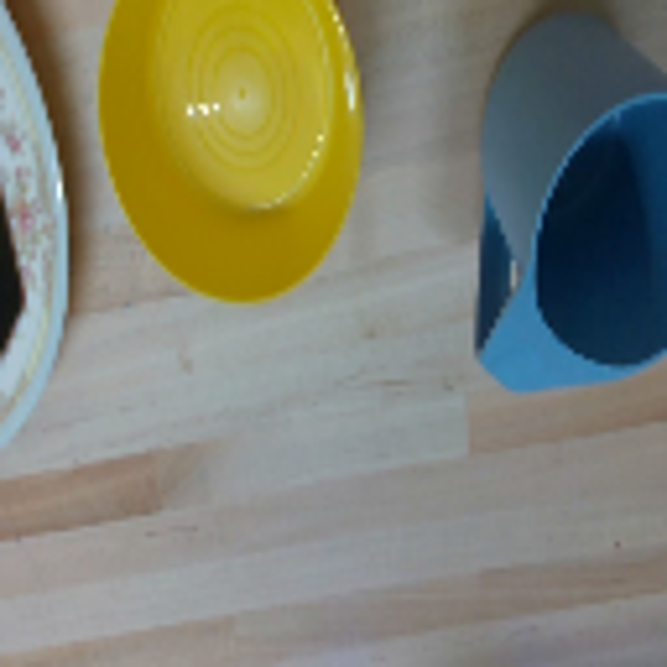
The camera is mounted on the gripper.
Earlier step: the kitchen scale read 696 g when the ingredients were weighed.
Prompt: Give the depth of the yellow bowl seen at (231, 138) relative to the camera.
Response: 343 mm.

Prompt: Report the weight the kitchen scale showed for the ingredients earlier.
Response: The kitchen scale showed 696 g.

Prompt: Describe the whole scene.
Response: A yellow round dish and a blue cup with a handle rest on a light wooden surface. At the left edge, part of a white dish with a floral rim is visible, with something dark inside that rim.

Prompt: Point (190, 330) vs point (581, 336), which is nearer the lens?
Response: Looks like point (581, 336).

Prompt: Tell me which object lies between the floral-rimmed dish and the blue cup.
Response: The yellow dish lies between them.

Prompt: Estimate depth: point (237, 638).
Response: About 449 mm.

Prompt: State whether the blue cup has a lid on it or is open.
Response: The blue cup is open, with no lid on it.

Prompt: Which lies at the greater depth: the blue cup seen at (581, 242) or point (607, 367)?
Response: The blue cup seen at (581, 242) is deeper.

